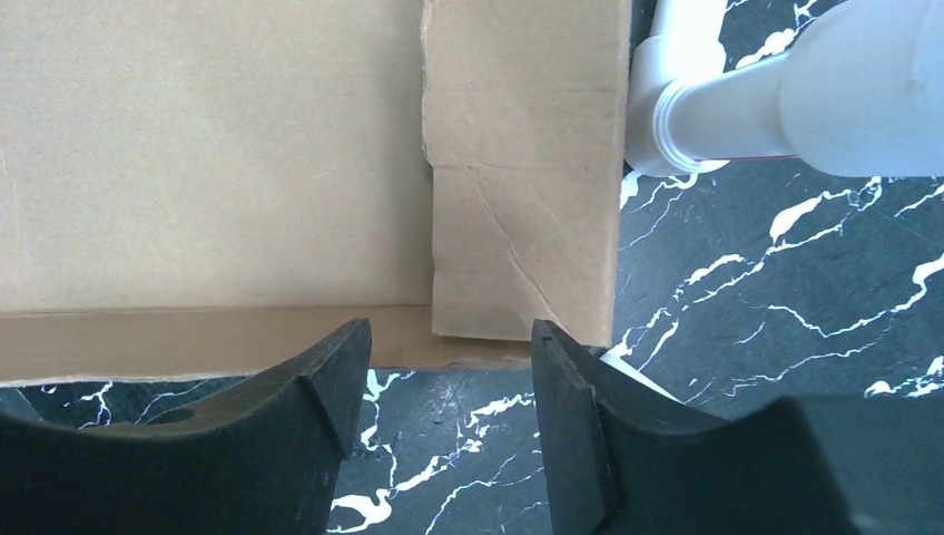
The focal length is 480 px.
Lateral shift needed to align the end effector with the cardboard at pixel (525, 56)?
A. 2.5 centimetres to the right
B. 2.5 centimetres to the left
A
